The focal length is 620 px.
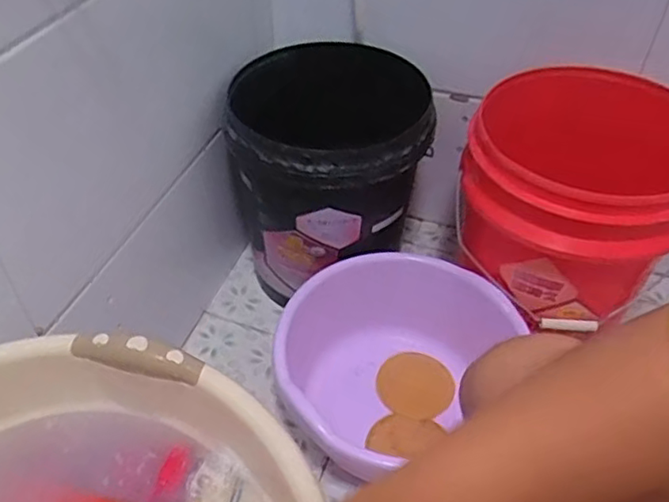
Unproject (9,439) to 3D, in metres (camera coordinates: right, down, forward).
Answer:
(-0.290, 0.169, 0.533)

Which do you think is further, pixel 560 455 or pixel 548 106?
pixel 548 106

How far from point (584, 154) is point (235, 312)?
25.74 inches

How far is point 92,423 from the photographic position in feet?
1.798

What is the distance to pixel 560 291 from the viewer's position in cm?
89.4

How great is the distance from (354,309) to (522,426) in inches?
26.72

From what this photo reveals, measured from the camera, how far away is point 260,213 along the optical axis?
38.94 inches

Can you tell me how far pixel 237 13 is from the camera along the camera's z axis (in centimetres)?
114.0

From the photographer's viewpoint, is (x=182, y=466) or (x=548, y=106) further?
(x=548, y=106)

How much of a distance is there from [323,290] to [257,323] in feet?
0.689

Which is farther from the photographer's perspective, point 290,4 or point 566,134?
point 290,4

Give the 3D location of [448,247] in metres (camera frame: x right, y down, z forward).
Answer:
(0.227, -0.007, 1.255)

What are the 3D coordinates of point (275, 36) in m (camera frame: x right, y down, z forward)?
(-0.113, -0.414, 1.183)

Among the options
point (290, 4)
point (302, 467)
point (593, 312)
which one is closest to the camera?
point (302, 467)

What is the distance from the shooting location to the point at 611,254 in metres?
0.812

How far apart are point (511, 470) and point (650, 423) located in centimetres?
6.9

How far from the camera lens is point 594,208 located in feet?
2.496

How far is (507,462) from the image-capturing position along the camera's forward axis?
1.042 feet

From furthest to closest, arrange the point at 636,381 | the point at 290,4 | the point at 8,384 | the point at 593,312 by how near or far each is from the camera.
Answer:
the point at 290,4 > the point at 593,312 > the point at 8,384 > the point at 636,381

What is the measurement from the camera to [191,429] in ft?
1.790

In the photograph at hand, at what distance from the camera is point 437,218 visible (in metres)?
1.313

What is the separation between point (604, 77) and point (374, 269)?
0.442m

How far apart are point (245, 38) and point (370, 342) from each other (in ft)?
2.035
